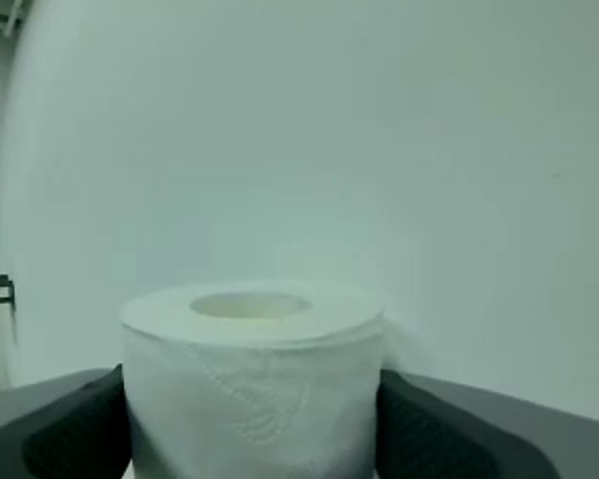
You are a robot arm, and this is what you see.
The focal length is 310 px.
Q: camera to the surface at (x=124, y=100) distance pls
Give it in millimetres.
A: It's about 286mm away.
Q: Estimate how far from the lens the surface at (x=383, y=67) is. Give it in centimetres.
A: The camera is 13.6cm from the surface at (x=383, y=67).
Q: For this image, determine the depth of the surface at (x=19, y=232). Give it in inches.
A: 27.6in from the camera.
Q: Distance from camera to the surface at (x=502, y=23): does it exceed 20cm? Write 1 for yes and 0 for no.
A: 0
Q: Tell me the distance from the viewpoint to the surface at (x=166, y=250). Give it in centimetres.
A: About 23.6cm from the camera.
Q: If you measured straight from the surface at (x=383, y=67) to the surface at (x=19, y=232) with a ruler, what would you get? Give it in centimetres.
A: The distance is about 103.6cm.
